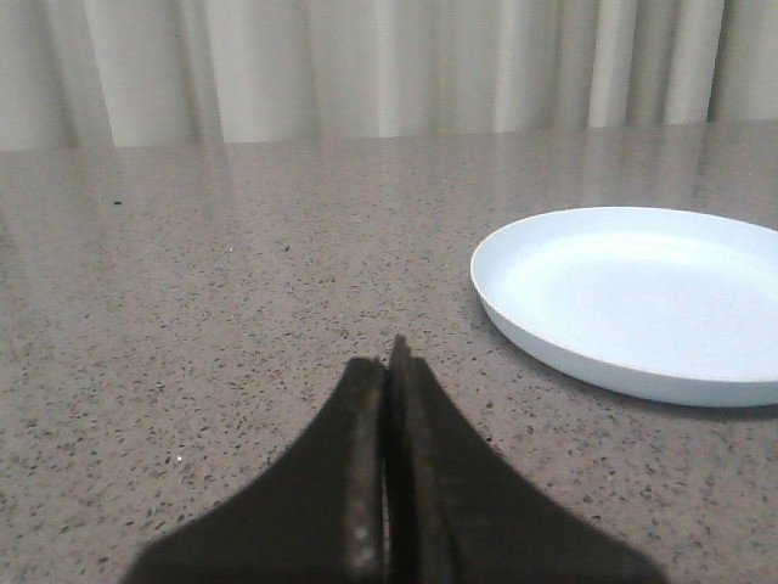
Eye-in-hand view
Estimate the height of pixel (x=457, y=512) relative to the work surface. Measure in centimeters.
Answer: 10.0
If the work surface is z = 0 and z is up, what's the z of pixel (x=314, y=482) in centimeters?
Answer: 10.0
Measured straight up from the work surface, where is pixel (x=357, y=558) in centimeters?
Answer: 10.4
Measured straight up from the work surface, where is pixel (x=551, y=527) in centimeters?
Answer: 10.0
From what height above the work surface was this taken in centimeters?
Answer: 15.4
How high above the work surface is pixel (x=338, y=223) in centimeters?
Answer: 0.0
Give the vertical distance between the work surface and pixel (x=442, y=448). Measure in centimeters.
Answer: 9.6
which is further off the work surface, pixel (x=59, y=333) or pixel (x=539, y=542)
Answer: pixel (x=539, y=542)
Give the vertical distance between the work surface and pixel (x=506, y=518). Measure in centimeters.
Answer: 10.0
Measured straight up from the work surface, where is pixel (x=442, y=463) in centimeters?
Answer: 9.7
